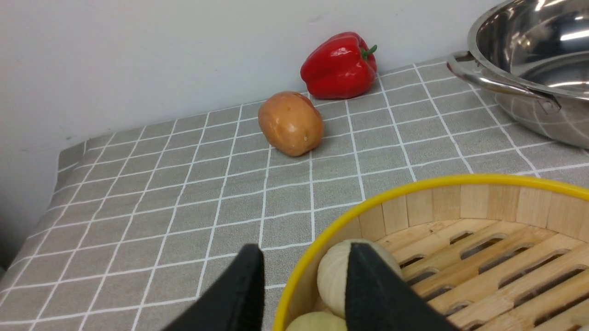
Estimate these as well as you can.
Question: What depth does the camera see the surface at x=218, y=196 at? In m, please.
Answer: 0.406 metres.

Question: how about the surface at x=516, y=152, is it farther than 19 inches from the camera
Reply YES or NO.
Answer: NO.

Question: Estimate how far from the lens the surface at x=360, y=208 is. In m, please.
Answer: 0.269 metres.

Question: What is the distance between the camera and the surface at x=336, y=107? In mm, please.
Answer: 489 millimetres.

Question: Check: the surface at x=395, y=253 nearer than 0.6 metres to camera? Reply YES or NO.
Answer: YES.

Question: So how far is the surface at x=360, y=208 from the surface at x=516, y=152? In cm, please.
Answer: 17.5 centimetres.

